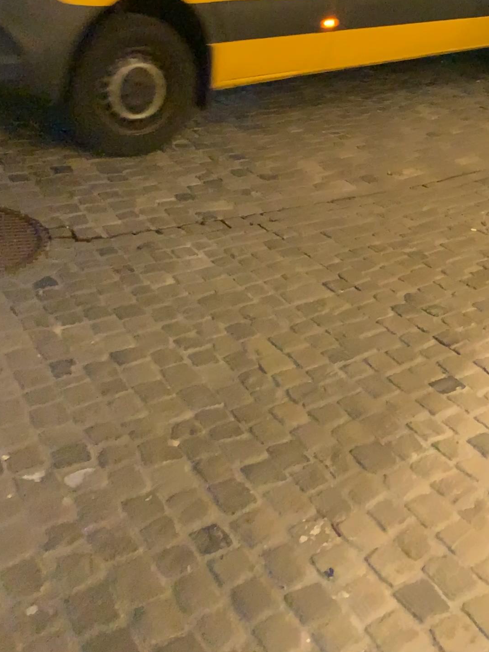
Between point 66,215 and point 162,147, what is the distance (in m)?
0.97

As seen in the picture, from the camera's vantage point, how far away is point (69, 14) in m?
3.14

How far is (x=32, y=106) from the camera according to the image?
3989mm

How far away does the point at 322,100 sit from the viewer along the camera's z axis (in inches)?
194

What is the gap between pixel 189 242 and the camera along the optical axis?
117 inches

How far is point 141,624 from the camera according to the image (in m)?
1.43

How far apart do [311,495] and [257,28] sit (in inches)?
120

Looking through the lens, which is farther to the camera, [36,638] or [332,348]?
[332,348]

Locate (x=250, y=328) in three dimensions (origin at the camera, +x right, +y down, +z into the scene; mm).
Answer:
(20, 7, 2424)

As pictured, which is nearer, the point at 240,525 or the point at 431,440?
the point at 240,525

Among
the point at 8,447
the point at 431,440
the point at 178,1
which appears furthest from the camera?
the point at 178,1

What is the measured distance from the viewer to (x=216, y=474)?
181 centimetres

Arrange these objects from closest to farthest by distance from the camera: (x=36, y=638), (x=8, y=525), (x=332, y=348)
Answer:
(x=36, y=638)
(x=8, y=525)
(x=332, y=348)

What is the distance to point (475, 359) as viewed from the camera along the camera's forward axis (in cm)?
237

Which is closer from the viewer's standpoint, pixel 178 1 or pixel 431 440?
pixel 431 440

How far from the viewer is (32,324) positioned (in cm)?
233

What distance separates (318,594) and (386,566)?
18 centimetres

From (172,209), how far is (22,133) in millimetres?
1139

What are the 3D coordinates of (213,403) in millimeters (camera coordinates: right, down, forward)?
(-89, 217, 2056)

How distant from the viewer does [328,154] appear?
13.5ft

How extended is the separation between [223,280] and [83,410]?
2.98ft

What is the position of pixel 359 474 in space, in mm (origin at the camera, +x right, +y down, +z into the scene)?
(289, 373, 1861)

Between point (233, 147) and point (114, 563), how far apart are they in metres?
2.91
